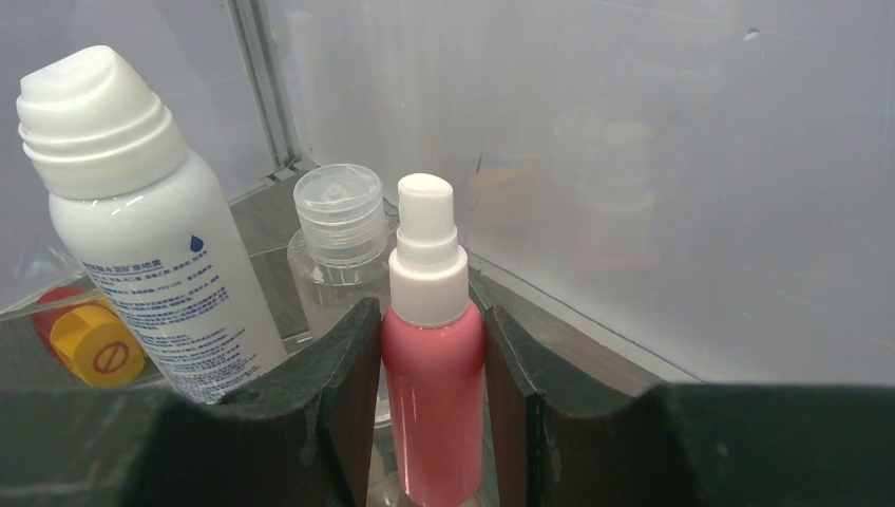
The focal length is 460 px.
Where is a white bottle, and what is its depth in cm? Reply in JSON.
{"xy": [140, 217], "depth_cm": 11.7}
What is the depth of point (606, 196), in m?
0.339
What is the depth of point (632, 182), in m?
0.319
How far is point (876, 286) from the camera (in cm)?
25.1
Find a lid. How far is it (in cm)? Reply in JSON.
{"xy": [337, 194], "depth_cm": 13.6}
